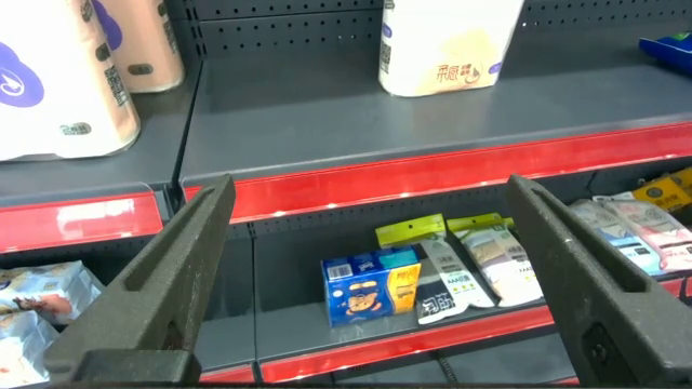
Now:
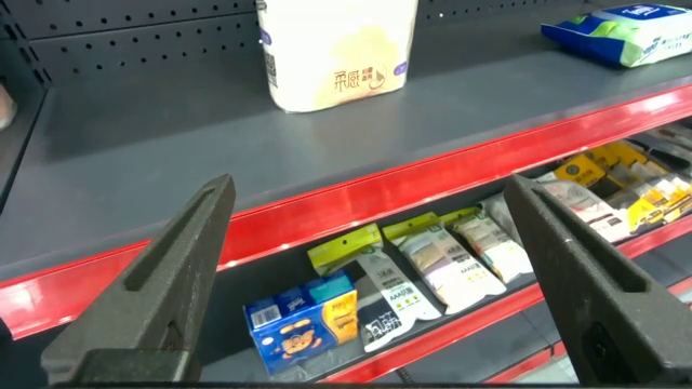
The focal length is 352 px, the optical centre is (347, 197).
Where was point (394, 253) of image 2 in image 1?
[455, 244]
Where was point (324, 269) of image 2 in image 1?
[390, 246]
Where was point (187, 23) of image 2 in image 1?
[314, 15]
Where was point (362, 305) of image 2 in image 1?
[421, 282]
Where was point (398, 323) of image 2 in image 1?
[452, 304]
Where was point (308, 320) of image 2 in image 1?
[375, 282]
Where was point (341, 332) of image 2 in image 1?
[399, 301]
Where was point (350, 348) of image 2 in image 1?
[405, 319]
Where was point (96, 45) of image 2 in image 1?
[244, 28]
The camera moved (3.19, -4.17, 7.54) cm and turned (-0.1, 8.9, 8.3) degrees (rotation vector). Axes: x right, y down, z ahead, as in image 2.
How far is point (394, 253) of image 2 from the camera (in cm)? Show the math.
Match in image 1: (455, 244)
Lens distortion: small
Without the rotation = (455, 244) rotated by (0.1, -8.9, -8.3) degrees = (403, 230)
Disparity in y = 230 - 253 = -23 px
Pixels from centre = 230 - 197 = 33 px
Depth = (focal length × move down - pixels from centre × move ahead) / disparity = (352 × (-4.17) - 33 × 7.54) / (-23) = (-1467.84 - 248.82) / (-23) = -1716.66 / (-23) = 74.6 cm
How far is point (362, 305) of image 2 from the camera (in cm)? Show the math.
Match in image 1: (421, 282)
Lens distortion: small
Without the rotation = (421, 282) rotated by (0.1, -8.9, -8.3) degrees = (377, 272)
Disparity in y = 272 - 305 = -33 px
Pixels from centre = 272 - 197 = 75 px
Depth = (focal length × move down - pixels from centre × move ahead) / disparity = (352 × (-4.17) - 75 × 7.54) / (-33) = (-1467.84 - 565.5) / (-33) = -2033.34 / (-33) = 61.6 cm
